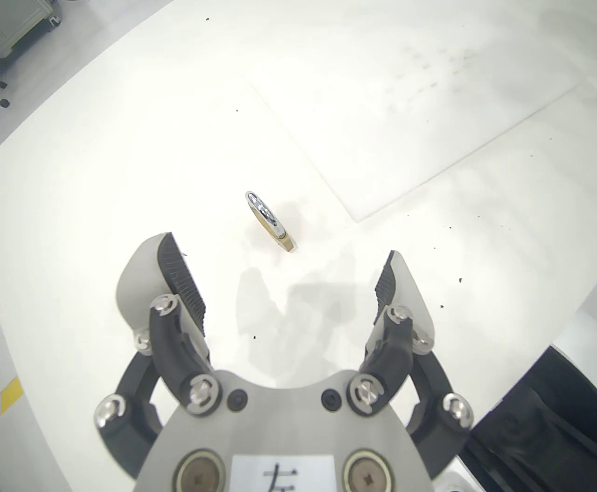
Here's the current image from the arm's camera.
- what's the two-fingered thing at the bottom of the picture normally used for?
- it's used for grabbing and holding objects.
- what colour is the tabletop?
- white
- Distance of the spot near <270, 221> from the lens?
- roughly 14.4 centimeters
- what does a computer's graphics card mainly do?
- it handles drawing the images and video that show up on the screen.
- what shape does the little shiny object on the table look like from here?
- long and narrow with rounded ends
